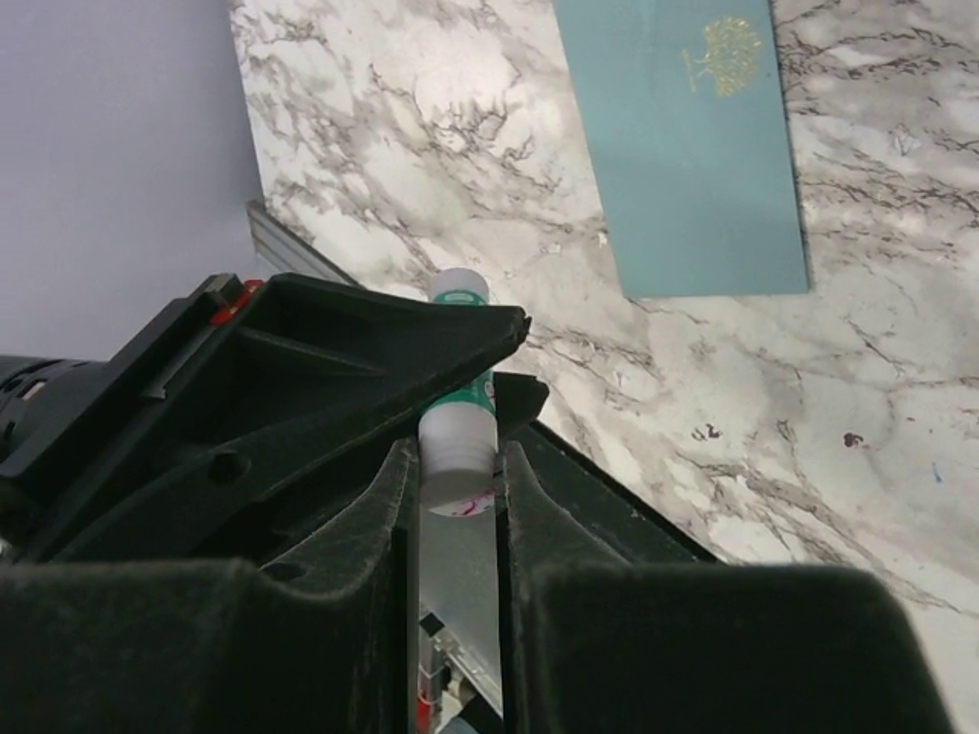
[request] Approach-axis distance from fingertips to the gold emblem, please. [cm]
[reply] Still 19.2 centimetres.
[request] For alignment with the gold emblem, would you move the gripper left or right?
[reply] I'd say right.
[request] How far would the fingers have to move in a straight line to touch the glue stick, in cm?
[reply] Around 0.8 centimetres, I'd say.
